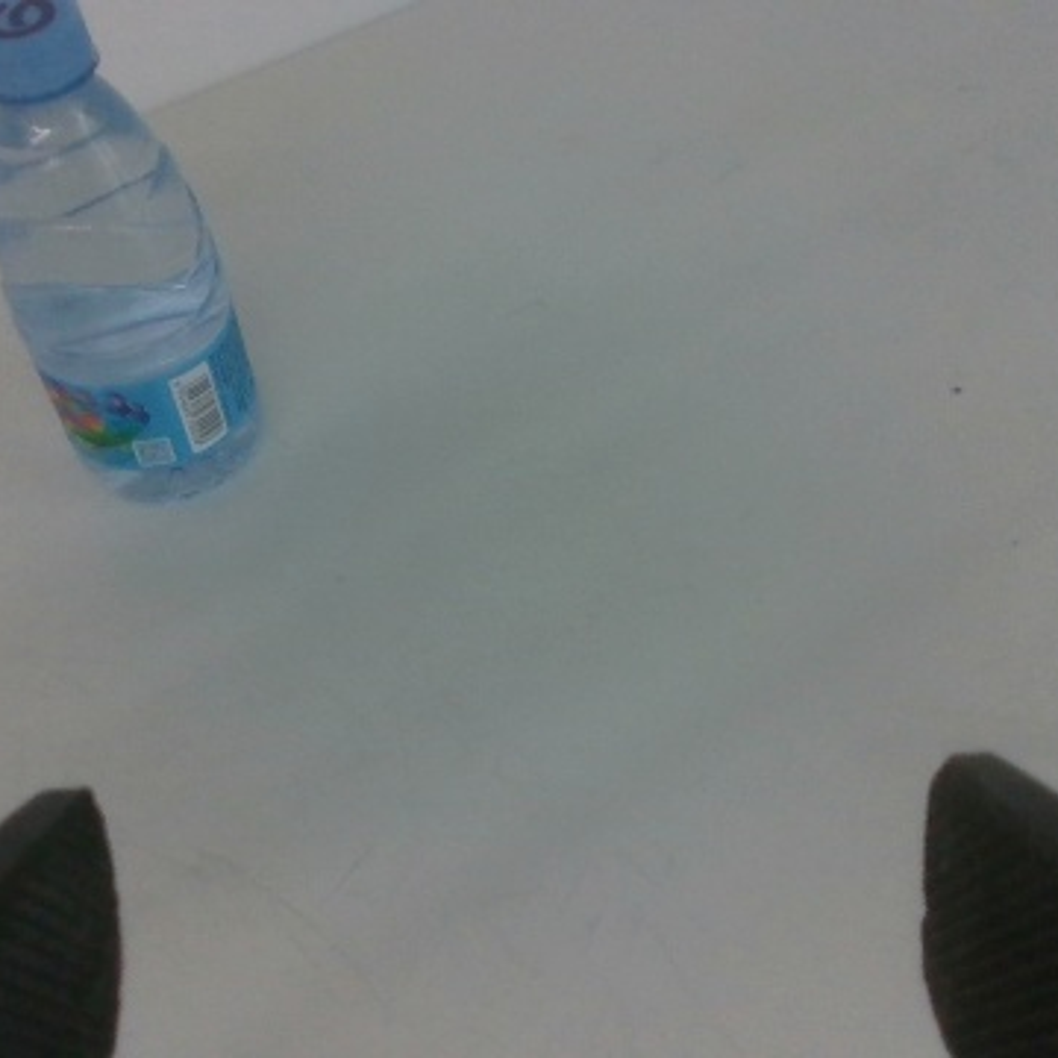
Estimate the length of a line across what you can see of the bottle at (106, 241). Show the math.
True size ≈ 6.0 cm
Edge pixels: (0, 272), (200, 214)
Size in pixels = √((200 − 0)² + (272 − 214)²) = 208 px
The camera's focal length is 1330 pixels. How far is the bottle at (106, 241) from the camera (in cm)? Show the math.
Depth = focal length × true size ÷ size in pixels = 1330 × 6.0 ÷ 208 = 38.4 cm
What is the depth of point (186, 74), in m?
0.619
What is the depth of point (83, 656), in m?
0.428
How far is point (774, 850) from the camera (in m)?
0.361
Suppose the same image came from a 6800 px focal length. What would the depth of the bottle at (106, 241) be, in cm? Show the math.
Depth = focal length × true size ÷ size in pixels = 6800 × 6.0 ÷ 208 = 196.2 cm
